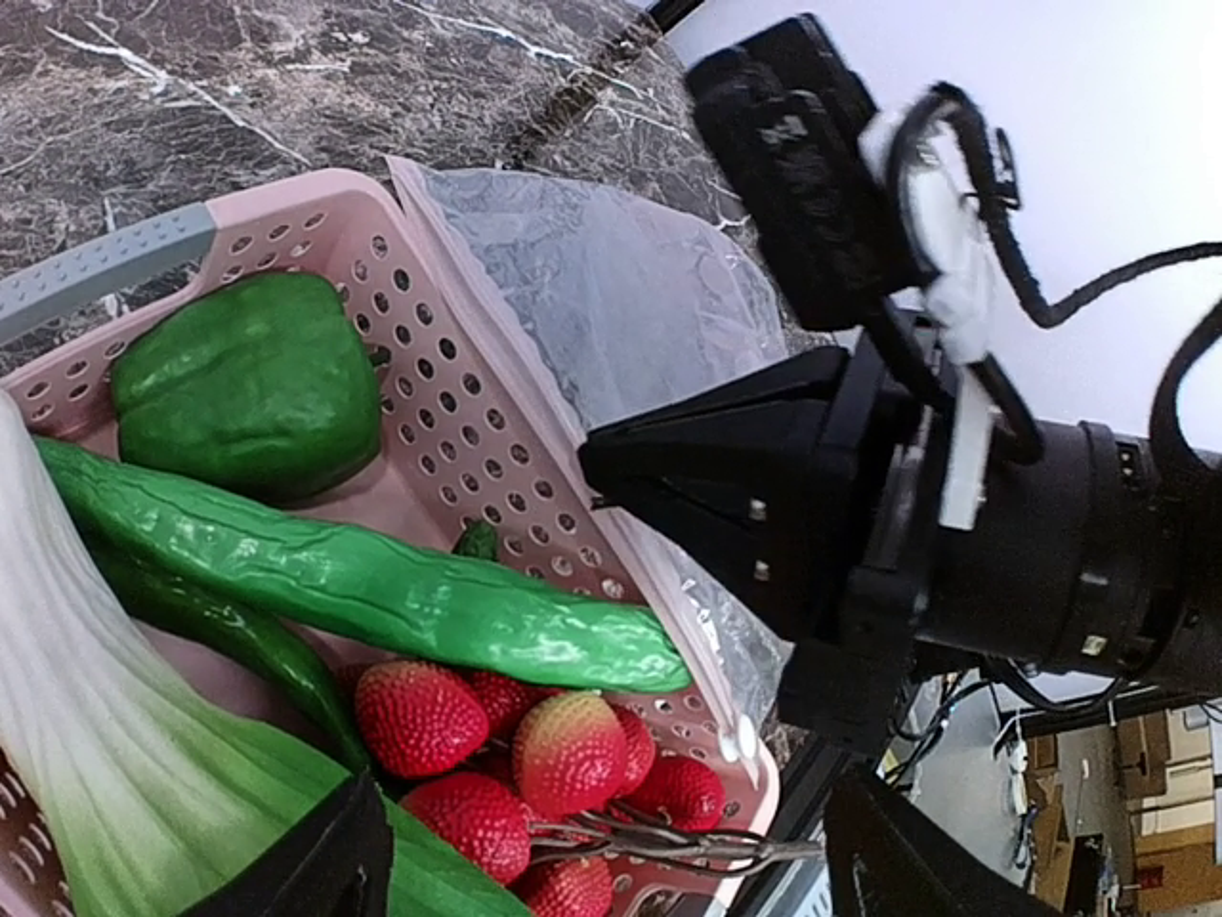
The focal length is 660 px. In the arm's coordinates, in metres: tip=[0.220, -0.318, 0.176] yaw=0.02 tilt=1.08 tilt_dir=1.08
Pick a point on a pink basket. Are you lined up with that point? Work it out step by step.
Pink basket: at (482, 434)
Going straight down, the gripper lands at: (302, 764)
Gap right in the picture ≈ 0.032 m
Gap up in the picture ≈ 0.118 m
Picture right, in the arm's axes = (cos(yaw), sin(yaw)) = (cos(0.02), sin(0.02)) = (1.000, 0.020)
Picture up, in the arm's axes = (-sin(yaw), cos(yaw)) = (-0.020, 1.000)
Move = gap right * picture right + gap up * picture up = 0.032 * (1.000, 0.020) + 0.118 * (-0.020, 1.000) = (0.030, 0.119) m
Target = tip + move = (0.220, -0.318) + (0.030, 0.119) = (0.250, -0.199) m
Length of the move = sqrt(0.030^2 + 0.119^2) = 0.123 m
Lined up (within 0.02 m)? 0.123 >= 0.02, so no
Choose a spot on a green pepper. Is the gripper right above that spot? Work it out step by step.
Green pepper: at (249, 392)
Going straight down, the gripper lands at: (302, 764)
Gap right in the picture ≈ -0.051 m
Gap up in the picture ≈ 0.103 m
Picture right, in the arm's axes = (cos(yaw), sin(yaw)) = (cos(0.02), sin(0.02)) = (1.000, 0.020)
Picture up, in the arm's axes = (-sin(yaw), cos(yaw)) = (-0.020, 1.000)
Move = gap right * picture right + gap up * picture up = -0.051 * (1.000, 0.020) + 0.103 * (-0.020, 1.000) = (-0.053, 0.102) m
Target = tip + move = (0.220, -0.318) + (-0.053, 0.102) = (0.167, -0.216) m
Length of the move = sqrt((-0.053)^2 + 0.102^2) = 0.115 m
Lined up (within 0.02 m)? 0.115 >= 0.02, so no
